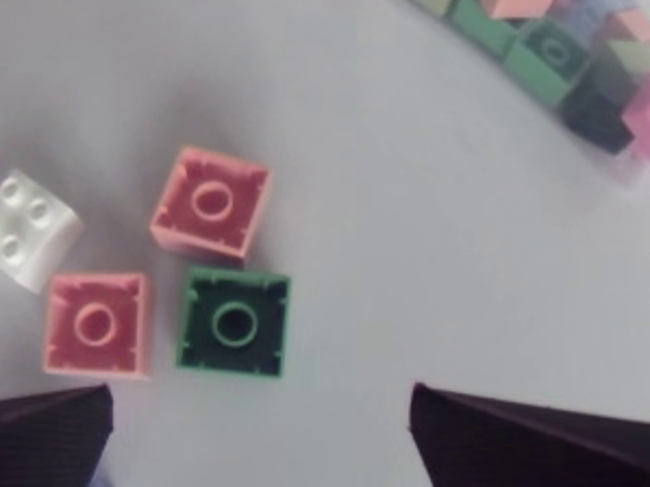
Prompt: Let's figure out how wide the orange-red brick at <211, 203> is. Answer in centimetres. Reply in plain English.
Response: A gripper closing on the orange-red brick at <211, 203> needs an opening of about 3.2 centimetres.

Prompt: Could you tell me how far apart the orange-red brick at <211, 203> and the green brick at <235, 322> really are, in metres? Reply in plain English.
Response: The estimated distance from the green brick at <235, 322> to the orange-red brick at <211, 203> is 0.041 metres.

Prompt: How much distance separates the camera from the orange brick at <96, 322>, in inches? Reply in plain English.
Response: Seen from the camera, the orange brick at <96, 322> lies at a depth of 5.9 inches.

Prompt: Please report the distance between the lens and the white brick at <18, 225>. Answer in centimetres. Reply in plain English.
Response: The depth of the white brick at <18, 225> is 15.6 centimetres.

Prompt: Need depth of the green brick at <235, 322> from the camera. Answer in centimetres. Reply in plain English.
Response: Relative to the camera, the green brick at <235, 322> sits at a depth of 14.9 centimetres.

